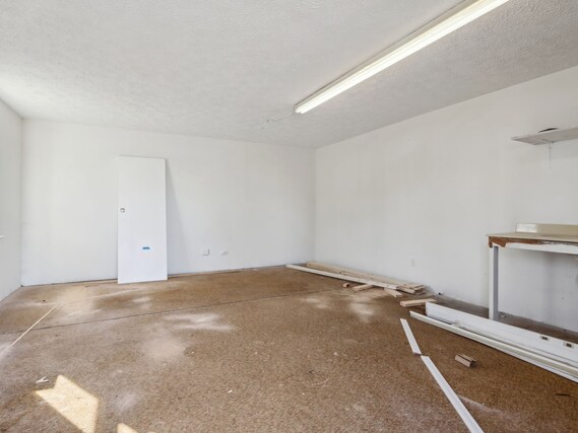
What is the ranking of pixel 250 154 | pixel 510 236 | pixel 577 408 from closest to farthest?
pixel 577 408, pixel 510 236, pixel 250 154

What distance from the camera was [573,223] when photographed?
10.7ft

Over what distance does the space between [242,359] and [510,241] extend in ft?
9.06

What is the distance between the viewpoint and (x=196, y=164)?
235 inches

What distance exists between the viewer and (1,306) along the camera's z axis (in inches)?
147

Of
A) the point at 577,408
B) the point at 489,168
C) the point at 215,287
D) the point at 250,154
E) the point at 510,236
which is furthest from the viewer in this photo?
the point at 250,154

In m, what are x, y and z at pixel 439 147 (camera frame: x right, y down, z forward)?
(2.18, -1.01, 4.57)

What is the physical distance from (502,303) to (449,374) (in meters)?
2.02

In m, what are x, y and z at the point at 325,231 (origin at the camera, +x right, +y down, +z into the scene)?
(0.81, 0.34, 6.98)

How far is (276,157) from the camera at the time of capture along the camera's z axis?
683 cm

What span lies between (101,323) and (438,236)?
453cm

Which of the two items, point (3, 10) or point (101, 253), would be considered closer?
point (3, 10)

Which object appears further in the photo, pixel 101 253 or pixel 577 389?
pixel 101 253

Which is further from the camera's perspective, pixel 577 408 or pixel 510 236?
pixel 510 236

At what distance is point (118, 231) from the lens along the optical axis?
5132mm

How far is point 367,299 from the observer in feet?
14.1

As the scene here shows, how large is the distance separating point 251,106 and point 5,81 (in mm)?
2857

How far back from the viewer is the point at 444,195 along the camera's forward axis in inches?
178

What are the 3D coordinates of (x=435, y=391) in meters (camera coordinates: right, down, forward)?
(1.00, 1.20, 2.14)

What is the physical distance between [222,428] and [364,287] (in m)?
3.50

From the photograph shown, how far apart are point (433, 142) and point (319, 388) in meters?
3.91

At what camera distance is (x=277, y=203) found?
22.5 ft

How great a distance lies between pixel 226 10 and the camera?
2.25 metres
